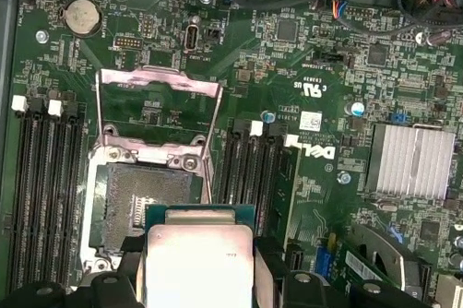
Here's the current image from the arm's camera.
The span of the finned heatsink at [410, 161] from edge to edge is 0.046 m.
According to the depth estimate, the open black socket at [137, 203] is 0.225 m from the camera.
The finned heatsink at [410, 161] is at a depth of 0.217 m.
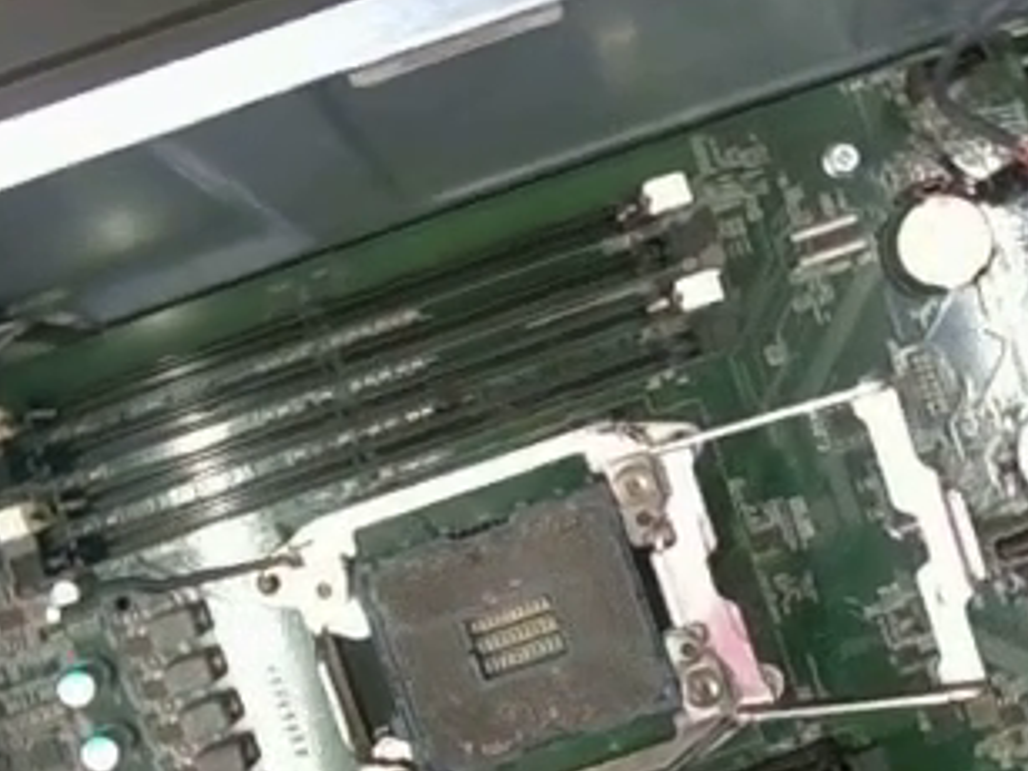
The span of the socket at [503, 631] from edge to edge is 0.058 m.
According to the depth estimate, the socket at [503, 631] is 0.289 m from the camera.
